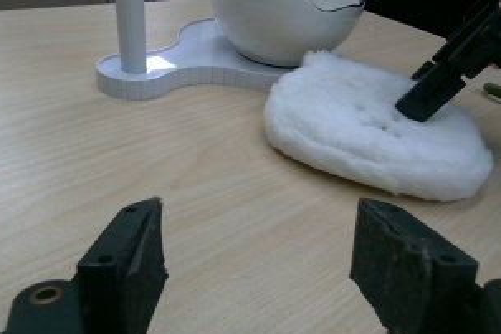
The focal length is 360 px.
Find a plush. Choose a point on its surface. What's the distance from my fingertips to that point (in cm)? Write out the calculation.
Where the fingertips would meet: pixel (262, 218), depth ≈ 11.2 cm
Plush: pixel (338, 128), depth ≈ 22.1 cm
Forward = object depth − fingertip depth = 22.1 − 11.2 = 10.9 cm
Right of the fingertips ≈ 5.7 cm
Down from the fingertips ≈ -5.0 cm
Straight-line distance = √(forward² + right² + down²) = √(10.9² + 5.7² + (-5.0)²) = 13.3 cm
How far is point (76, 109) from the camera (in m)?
0.249
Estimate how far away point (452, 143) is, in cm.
22.3
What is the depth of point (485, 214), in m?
0.218
